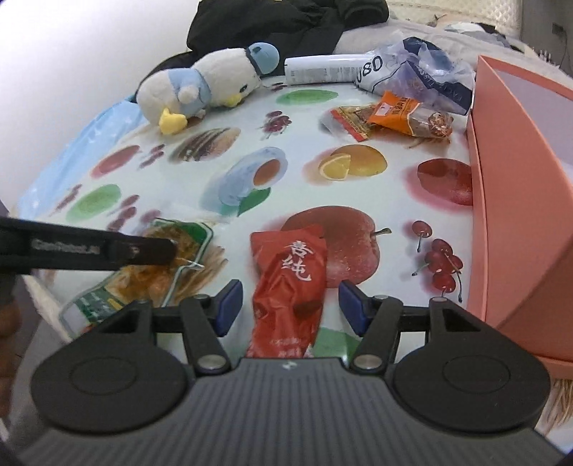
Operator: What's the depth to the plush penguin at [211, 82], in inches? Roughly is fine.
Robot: Around 15 in.
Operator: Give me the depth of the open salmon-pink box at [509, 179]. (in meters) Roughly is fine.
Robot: Around 0.12 m.
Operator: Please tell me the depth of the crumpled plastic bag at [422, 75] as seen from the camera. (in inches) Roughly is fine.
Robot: Around 12 in.
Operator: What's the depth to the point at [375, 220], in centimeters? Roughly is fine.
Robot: Around 22 cm.
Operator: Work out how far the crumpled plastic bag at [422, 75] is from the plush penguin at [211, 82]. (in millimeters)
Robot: Around 327 mm.
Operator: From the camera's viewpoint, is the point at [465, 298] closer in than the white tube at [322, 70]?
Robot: Yes.
